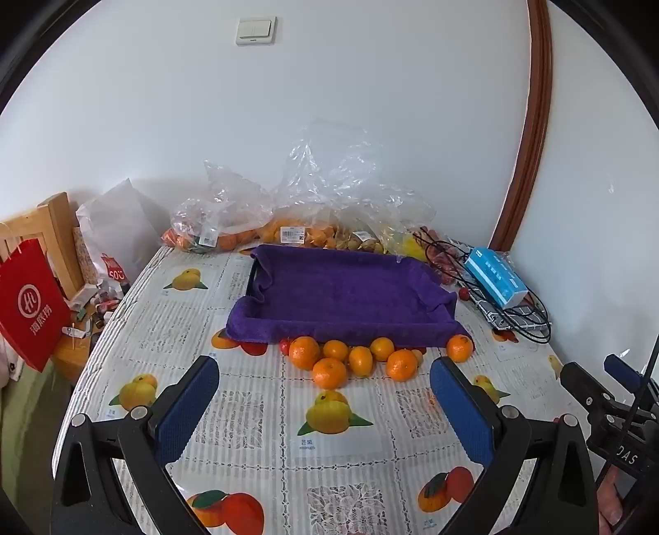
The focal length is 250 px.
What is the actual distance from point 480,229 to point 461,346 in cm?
54.0

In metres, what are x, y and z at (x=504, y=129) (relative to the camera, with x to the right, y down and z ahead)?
(0.525, -0.460, 0.494)

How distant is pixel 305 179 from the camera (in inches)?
15.26

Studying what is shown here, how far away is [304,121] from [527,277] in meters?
0.76

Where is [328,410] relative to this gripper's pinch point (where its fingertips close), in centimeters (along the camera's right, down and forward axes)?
(0.4, 11.3, 14.3)

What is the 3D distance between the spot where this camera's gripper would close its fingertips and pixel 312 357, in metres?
0.18

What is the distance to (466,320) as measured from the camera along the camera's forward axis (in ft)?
1.43

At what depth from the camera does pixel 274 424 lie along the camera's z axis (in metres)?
0.25

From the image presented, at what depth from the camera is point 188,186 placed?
0.56 m

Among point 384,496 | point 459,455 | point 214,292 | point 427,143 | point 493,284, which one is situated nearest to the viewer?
point 384,496

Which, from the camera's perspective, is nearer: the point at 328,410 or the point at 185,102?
the point at 328,410

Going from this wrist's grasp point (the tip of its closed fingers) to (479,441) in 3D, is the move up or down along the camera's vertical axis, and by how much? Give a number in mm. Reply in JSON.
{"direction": "down", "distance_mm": 17}

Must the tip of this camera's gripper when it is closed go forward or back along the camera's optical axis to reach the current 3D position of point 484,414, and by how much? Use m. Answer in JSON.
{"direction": "back", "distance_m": 0.067}

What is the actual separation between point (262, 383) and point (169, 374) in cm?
12.7

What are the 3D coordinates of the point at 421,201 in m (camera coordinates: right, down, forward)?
(0.165, -0.146, 0.397)

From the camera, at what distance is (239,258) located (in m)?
0.49

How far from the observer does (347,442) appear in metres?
0.24

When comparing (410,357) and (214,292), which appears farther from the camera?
(214,292)

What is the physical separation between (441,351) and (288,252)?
0.33 metres

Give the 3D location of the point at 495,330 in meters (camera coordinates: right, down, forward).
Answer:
(0.337, 0.089, 0.415)

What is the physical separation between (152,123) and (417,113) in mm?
675

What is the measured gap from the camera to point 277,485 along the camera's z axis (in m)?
0.19

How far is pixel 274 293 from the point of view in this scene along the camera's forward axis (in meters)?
0.42

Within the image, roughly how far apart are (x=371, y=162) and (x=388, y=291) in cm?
25.6

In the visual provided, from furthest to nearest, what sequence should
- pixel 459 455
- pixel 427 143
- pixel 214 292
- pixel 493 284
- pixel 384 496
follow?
pixel 427 143, pixel 493 284, pixel 214 292, pixel 459 455, pixel 384 496

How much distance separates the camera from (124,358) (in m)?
0.27

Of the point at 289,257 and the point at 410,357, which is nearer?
the point at 410,357
